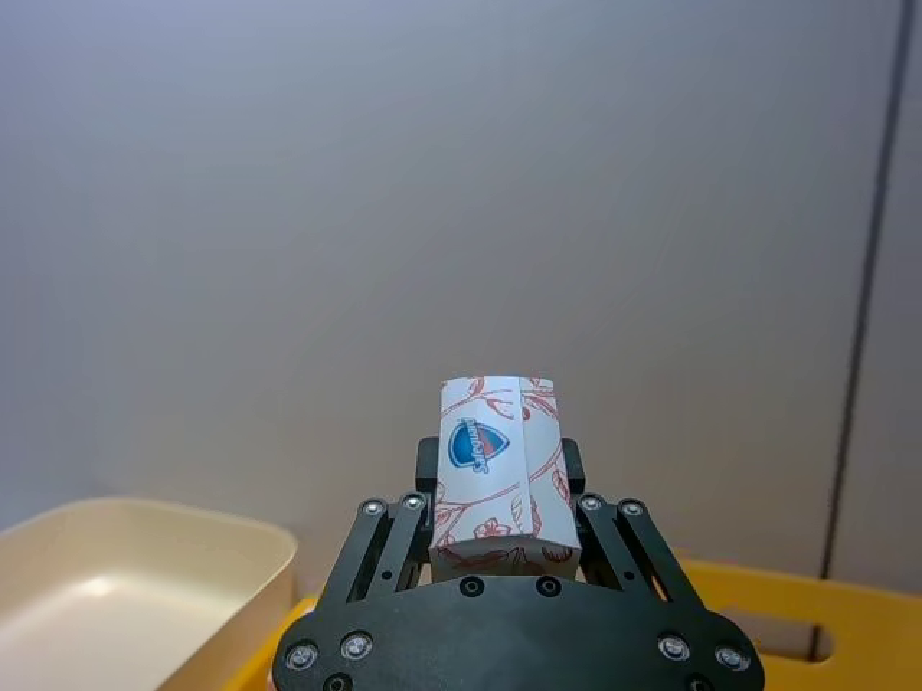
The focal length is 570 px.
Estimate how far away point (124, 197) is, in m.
0.482
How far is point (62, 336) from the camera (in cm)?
52.9
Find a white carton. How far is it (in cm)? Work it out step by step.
Pixel: (504, 511)
Edge pixels: (438, 478), (565, 475)
Size in pixels = sqrt((565 - 438)**2 + (478 - 475)**2) = 127 px
True size ~ 3.3 cm
Distance = focal length * true size / size in pixels = 570 * 3.3 / 127 = 14.8 cm
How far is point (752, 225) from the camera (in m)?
0.354
